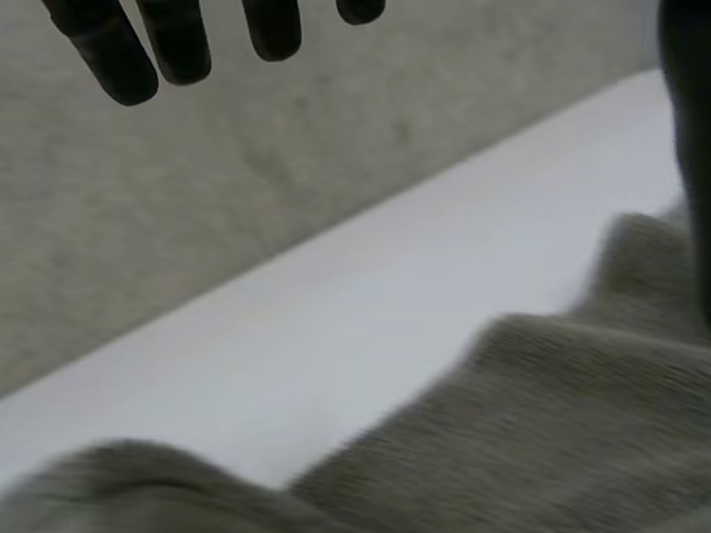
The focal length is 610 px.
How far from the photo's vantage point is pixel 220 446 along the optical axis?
433mm

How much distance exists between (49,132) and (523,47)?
0.606 meters

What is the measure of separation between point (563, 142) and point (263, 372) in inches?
19.58

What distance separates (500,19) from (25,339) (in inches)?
27.08

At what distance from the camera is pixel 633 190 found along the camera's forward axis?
0.598 metres

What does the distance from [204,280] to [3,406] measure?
226 mm

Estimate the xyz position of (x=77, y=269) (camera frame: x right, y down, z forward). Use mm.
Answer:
(-283, 3, 626)

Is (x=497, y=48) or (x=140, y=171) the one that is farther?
(x=497, y=48)

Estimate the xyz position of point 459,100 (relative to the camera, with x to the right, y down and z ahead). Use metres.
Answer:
(0.138, -0.221, 0.796)

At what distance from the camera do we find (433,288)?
1.752 feet

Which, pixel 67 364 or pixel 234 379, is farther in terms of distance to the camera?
pixel 67 364

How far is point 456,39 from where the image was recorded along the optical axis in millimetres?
778

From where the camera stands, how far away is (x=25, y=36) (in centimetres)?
56.5

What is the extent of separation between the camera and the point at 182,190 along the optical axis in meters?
0.658

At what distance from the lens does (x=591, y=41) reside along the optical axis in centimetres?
87.9

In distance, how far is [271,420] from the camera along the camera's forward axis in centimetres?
44.1

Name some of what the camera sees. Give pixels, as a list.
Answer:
- towel (571, 471)

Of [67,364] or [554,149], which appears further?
[554,149]
